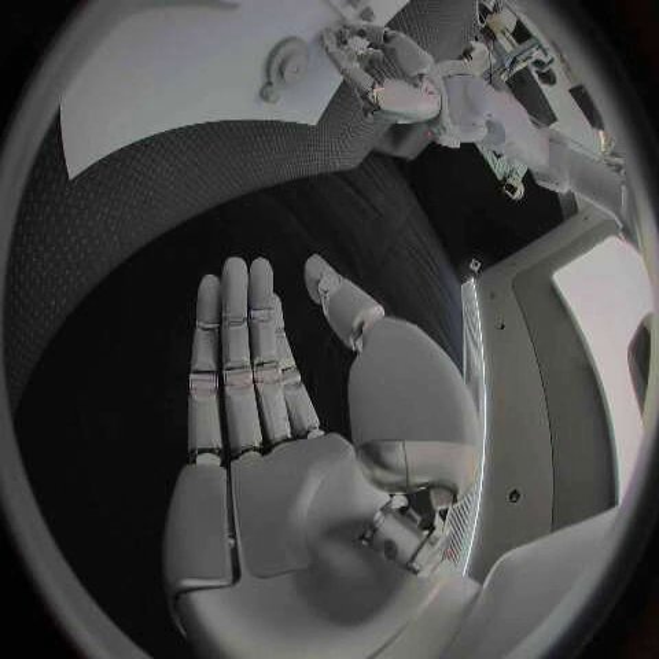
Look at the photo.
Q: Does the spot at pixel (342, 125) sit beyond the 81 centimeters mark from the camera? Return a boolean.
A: false
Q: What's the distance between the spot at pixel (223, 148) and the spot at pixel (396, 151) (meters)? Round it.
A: roughly 1.51 meters
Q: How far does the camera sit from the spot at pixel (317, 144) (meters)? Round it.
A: roughly 0.37 meters
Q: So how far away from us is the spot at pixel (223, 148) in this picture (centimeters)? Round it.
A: roughly 19 centimeters
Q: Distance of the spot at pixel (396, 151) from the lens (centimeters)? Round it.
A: roughly 115 centimeters
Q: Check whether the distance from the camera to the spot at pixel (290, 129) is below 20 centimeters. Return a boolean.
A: false
